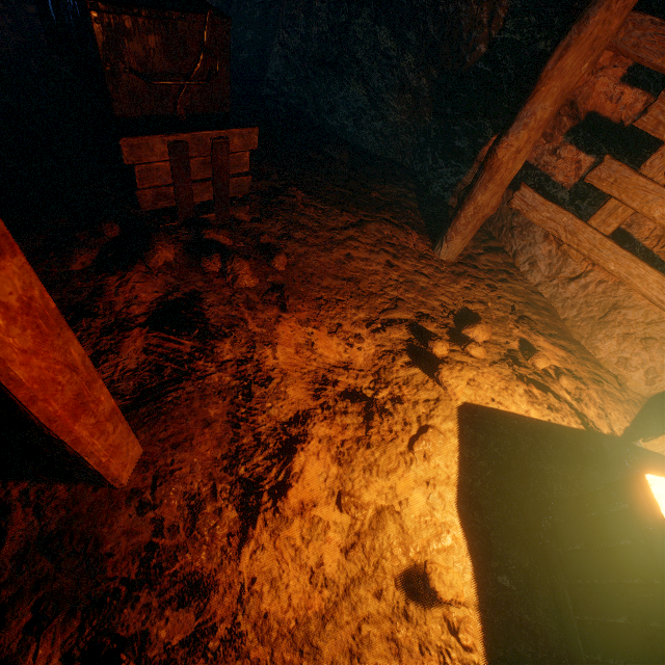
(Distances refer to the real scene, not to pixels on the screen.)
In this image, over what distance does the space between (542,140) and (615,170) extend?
1205 millimetres

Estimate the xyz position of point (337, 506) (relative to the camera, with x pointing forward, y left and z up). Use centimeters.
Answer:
(214, -3, -112)

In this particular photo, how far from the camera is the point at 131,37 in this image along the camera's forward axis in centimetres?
232

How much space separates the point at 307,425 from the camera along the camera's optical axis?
2410 millimetres

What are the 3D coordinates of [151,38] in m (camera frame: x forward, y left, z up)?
(2.39, 1.30, 2.11)

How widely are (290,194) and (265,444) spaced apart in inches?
112

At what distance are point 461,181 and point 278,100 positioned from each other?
10.3ft

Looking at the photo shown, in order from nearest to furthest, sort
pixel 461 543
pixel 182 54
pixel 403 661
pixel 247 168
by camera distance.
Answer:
pixel 403 661 → pixel 461 543 → pixel 182 54 → pixel 247 168

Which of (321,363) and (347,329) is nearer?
(321,363)

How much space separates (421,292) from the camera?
374 centimetres

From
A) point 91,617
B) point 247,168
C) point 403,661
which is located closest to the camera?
point 91,617

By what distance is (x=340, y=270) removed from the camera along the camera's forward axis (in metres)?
3.56

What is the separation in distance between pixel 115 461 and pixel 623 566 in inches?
105

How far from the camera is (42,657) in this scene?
150 cm

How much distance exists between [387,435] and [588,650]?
152cm

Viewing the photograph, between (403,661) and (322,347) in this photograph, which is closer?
(403,661)

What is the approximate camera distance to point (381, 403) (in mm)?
2641

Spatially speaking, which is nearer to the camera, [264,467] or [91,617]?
[91,617]

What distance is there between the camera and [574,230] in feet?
10.9

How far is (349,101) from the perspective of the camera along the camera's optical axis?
16.7ft

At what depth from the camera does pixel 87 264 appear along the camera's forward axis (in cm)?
261

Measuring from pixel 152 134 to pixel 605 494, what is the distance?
3858mm

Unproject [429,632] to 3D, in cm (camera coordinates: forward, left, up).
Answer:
(183, -53, -165)
